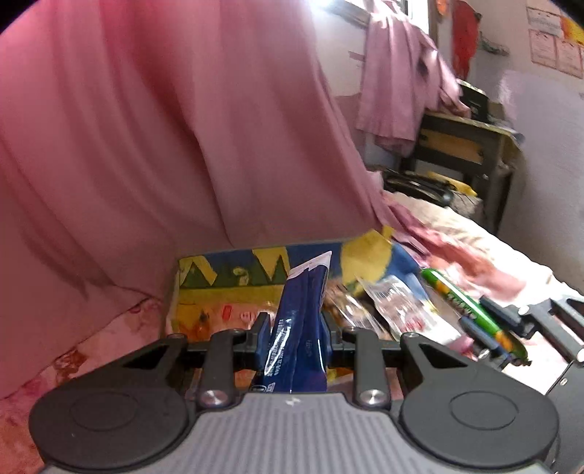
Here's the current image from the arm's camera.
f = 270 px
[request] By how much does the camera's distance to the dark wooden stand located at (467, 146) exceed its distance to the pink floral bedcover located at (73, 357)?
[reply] The dark wooden stand located at (467, 146) is farther by 47.3 centimeters.
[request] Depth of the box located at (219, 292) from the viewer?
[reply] Depth: 37.3 centimeters.
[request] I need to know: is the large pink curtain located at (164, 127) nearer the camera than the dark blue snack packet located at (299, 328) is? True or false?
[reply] False
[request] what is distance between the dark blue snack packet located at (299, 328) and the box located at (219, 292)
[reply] Best guess: 26.0 centimeters.
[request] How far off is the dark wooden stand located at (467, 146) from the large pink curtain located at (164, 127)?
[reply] Estimated: 84.5 centimeters.
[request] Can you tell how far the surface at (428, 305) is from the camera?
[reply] Its depth is about 33.7 centimeters.
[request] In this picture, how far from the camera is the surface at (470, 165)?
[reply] Around 69.7 centimeters.
